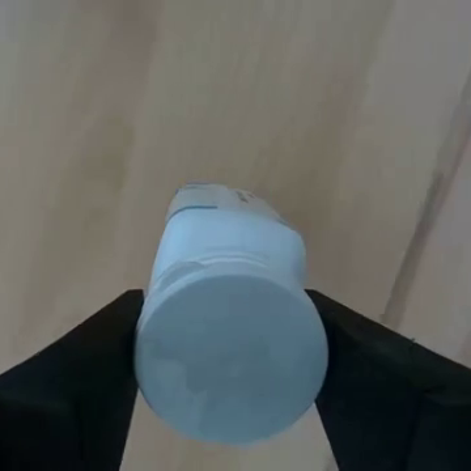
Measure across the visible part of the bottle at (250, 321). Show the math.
True size ≈ 3.5 cm
Endpoints: (147, 296), (326, 341)
Size in pixels = √((326 − 147)² + (341 − 296)²) = 185 px
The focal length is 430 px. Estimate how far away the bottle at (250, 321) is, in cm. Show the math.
Depth = focal length × true size ÷ size in pixels = 430 × 3.5 ÷ 185 = 8.1 cm
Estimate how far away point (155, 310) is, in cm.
7.9
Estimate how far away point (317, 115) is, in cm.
15.6
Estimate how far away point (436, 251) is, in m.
0.29
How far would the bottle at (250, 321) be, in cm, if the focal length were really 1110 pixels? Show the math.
Depth = focal length × true size ÷ size in pixels = 1110 × 3.5 ÷ 185 = 21.0 cm
